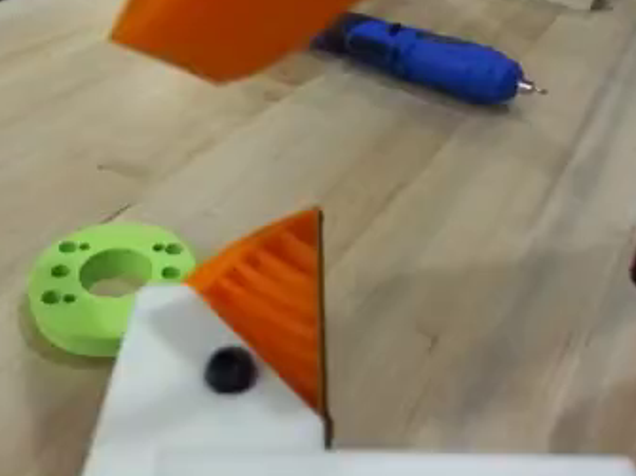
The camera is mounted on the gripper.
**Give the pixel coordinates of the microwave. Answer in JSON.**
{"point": null}

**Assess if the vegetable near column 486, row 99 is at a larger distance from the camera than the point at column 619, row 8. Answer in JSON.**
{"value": null}

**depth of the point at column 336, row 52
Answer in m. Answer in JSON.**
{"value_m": 0.63}

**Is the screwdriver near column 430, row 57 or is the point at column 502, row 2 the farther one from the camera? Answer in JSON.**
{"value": "point at column 502, row 2"}

